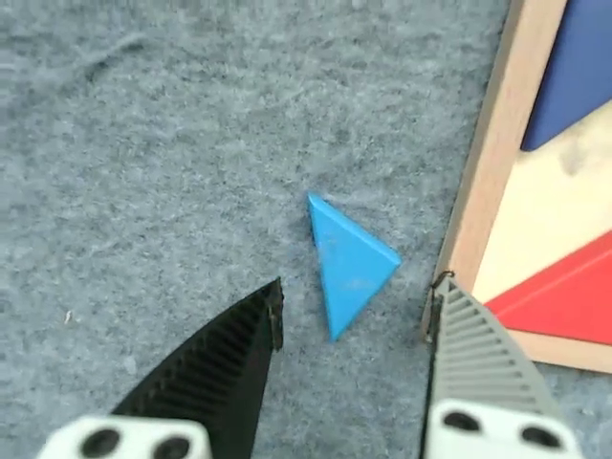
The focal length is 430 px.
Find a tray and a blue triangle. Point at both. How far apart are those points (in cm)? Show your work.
Tray: pixel (488, 163), depth ≈ 12.0 cm
Blue triangle: pixel (350, 263), depth ≈ 13.0 cm
Difference across the image ≈ 4.7 cm
Depth difference = 13.0 − 12.0 = 1.0 cm
Straight-line distance = √(difference across the image² + depth difference²) = √(4.7² + 1.0²) = 4.8 cm
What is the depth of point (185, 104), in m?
0.125
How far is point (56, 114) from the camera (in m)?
0.126
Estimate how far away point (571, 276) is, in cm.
12.7
